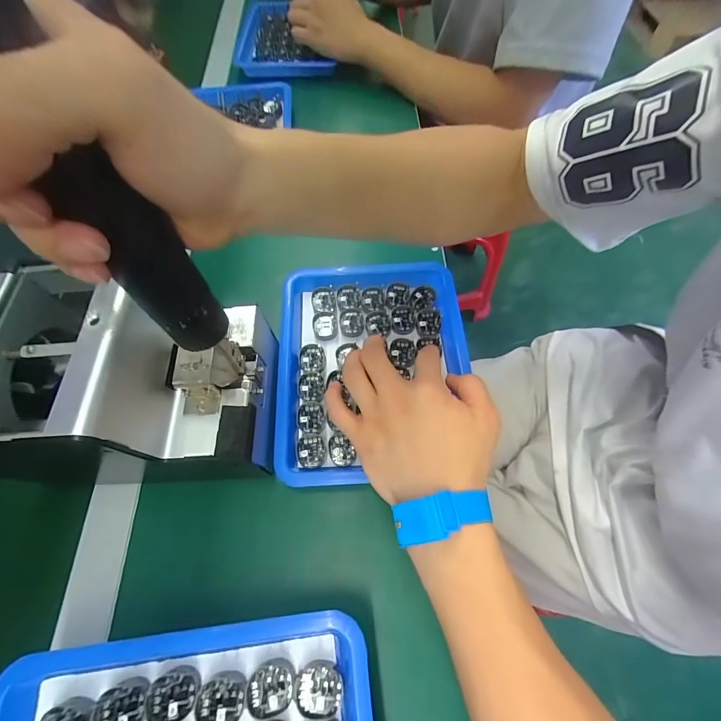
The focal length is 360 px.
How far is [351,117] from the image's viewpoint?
0.598m

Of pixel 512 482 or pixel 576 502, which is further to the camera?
pixel 512 482

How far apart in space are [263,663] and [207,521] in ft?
0.359

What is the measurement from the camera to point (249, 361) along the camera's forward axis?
276mm

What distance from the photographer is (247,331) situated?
0.909 feet

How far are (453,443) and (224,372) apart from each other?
17.0cm

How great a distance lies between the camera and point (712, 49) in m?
0.191

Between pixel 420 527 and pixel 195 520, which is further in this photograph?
pixel 195 520

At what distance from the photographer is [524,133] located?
26.4 cm

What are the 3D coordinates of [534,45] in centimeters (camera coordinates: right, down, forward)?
(20.0, -36.2, 41.0)

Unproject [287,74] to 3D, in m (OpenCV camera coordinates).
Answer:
(-0.117, -0.457, 0.570)

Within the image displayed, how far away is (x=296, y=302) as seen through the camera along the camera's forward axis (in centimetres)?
38.2

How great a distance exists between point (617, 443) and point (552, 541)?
0.410 feet

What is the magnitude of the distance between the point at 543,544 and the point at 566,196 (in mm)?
339

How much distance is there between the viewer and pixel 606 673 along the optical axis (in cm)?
85.5

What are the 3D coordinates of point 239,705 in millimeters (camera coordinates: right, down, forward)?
(-71, 203, 209)

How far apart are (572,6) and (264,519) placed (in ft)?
1.953

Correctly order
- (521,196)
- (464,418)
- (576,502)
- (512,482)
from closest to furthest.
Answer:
(464,418)
(521,196)
(576,502)
(512,482)

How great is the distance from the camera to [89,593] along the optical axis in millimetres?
291

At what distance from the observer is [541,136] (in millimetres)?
253

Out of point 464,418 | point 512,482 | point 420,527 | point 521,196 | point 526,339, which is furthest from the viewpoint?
point 526,339

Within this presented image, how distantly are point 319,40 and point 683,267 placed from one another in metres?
1.253
